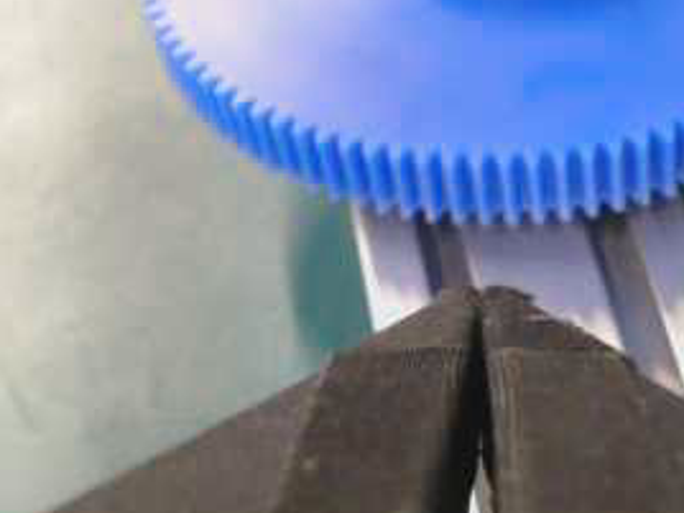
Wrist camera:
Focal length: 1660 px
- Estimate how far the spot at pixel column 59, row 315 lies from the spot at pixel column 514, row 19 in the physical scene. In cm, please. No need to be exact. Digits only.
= 11
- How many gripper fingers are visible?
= There are two gripper fingers in view.
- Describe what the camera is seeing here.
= A large blue gear with teeth along its rim fills the upper part of the view, above a silvery metal bar with dark grooves. Two dark gripper fingers come in from the bottom with their tips close together. A plain pale greenish-grey surface is on the left.
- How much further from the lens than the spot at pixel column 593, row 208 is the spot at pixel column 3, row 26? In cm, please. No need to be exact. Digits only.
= 13
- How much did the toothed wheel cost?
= The photo can't show that.
